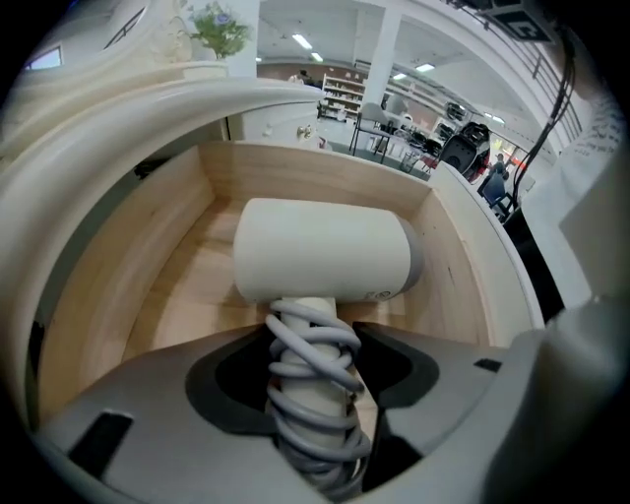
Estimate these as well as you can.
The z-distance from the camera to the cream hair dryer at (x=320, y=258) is 70 mm.
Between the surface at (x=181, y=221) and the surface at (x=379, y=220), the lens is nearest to the surface at (x=379, y=220).
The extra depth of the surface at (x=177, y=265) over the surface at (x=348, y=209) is 31 mm.
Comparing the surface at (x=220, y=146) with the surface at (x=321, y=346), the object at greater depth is the surface at (x=220, y=146).
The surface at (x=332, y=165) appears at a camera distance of 125 mm.
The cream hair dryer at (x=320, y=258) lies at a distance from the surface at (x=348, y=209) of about 37 mm.
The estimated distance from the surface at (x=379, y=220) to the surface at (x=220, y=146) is 165 mm.
